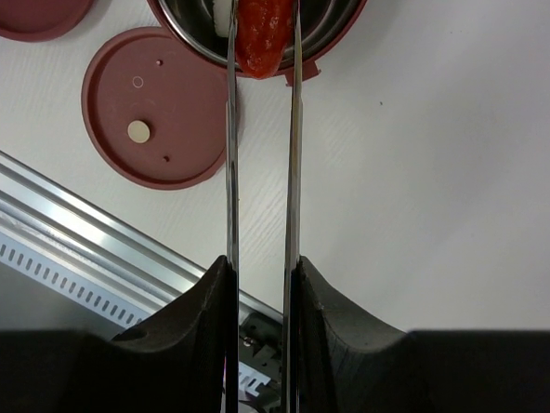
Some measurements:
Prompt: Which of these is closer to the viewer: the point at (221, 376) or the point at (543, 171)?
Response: the point at (221, 376)

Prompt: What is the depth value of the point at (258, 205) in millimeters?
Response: around 368 millimeters

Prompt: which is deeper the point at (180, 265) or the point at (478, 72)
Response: the point at (180, 265)

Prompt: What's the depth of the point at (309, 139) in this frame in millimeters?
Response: around 341 millimeters

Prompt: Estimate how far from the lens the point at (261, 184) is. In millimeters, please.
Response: around 360 millimeters

